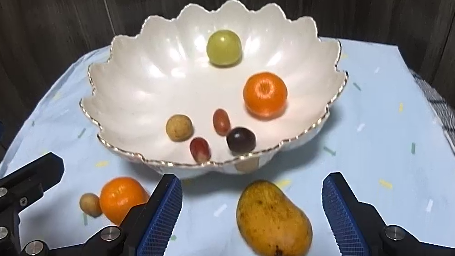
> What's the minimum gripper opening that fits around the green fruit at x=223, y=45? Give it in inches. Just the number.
1.8
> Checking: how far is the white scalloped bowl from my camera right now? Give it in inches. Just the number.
14.1
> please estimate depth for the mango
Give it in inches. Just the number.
7.2
